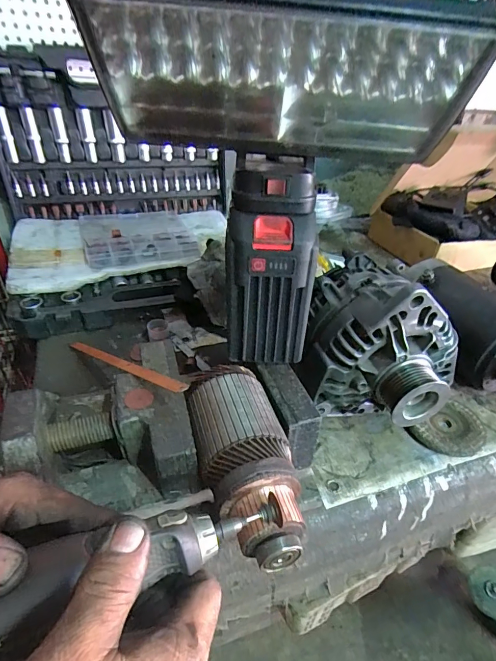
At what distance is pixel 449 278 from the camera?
0.55m

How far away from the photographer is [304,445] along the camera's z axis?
35.5cm

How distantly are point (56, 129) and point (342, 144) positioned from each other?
0.57m

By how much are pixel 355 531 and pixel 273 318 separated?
228 millimetres

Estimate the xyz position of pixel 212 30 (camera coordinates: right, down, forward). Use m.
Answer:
(-0.018, -0.158, 0.223)

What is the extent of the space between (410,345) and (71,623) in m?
0.35

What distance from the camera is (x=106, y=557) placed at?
19.0 cm

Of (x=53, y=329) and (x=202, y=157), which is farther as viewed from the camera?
(x=202, y=157)

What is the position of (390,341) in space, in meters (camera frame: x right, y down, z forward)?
(0.142, 0.012, 0.390)

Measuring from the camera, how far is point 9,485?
0.768 feet

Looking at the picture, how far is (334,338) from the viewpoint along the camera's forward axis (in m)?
0.41

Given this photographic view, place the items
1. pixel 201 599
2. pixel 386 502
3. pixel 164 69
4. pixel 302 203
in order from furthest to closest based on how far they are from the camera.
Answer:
pixel 386 502
pixel 302 203
pixel 164 69
pixel 201 599

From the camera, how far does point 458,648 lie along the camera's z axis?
734 millimetres

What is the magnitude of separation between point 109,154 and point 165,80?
1.796ft

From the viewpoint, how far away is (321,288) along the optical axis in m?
0.44

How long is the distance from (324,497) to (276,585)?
3.93 inches

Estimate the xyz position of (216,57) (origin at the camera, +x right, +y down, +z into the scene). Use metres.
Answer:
(-0.017, -0.151, 0.233)

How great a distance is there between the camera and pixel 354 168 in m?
0.98

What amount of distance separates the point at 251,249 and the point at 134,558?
8.73 inches

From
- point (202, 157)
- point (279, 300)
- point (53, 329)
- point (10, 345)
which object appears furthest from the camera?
point (10, 345)

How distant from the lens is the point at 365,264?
46.8 cm

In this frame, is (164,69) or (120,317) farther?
(120,317)

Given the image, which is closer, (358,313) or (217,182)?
(358,313)
